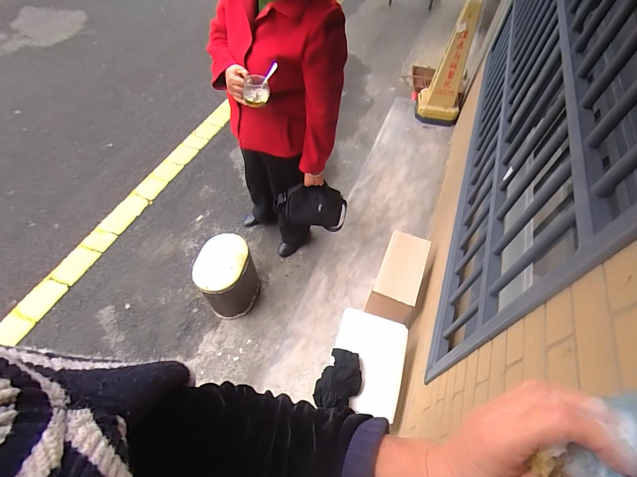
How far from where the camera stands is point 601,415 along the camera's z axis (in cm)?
21.1

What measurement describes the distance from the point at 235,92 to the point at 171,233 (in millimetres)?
1238

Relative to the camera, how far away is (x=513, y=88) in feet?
3.486

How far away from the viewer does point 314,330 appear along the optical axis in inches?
59.47

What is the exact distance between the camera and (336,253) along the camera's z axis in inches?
69.47

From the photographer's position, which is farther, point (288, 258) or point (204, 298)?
point (288, 258)

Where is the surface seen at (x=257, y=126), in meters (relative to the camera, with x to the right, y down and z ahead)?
(-0.229, -0.418, 1.208)

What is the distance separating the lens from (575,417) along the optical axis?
0.679 feet

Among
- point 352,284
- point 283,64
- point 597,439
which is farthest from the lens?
point 352,284

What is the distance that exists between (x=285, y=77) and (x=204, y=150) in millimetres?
1690

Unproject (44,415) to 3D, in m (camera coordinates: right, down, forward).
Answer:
(-0.135, 0.087, 0.159)

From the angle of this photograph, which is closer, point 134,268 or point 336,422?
point 336,422

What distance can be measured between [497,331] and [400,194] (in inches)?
63.70

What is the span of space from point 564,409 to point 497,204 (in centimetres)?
70.0

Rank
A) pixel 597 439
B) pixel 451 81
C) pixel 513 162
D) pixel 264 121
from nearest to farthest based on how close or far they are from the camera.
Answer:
1. pixel 597 439
2. pixel 513 162
3. pixel 264 121
4. pixel 451 81

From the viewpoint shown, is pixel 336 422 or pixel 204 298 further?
pixel 204 298

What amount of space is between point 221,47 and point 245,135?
303 mm

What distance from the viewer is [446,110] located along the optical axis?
7.617 feet

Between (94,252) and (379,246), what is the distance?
169.8cm

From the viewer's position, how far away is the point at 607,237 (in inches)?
13.55

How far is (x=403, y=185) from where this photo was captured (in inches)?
81.56

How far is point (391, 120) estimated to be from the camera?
7.942 feet

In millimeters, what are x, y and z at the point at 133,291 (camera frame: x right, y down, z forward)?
(-1008, 290, 1760)
